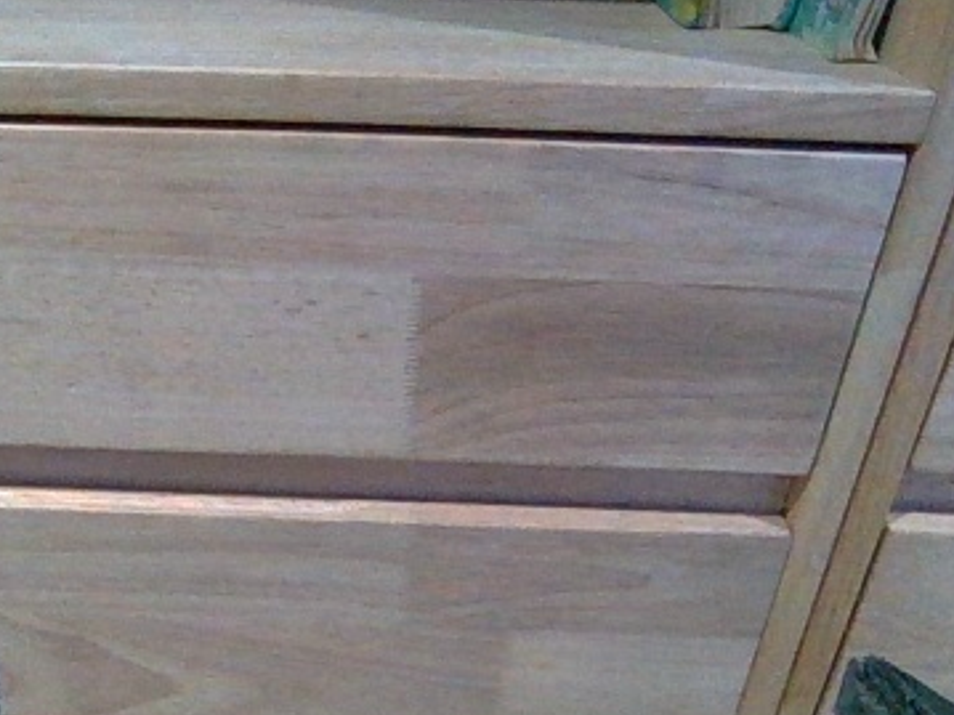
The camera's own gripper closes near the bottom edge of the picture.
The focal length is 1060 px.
(1) If we only count the gripper's forward direction, how far is the drawer fronts near (190,304) from the fingertips (meters)?
Solution: Around 0.303 m to go.
(2) How much do the fingers need to go left or right to get in line with the drawer fronts near (190,304) (meters)?
Solution: Something like 0.058 m left.
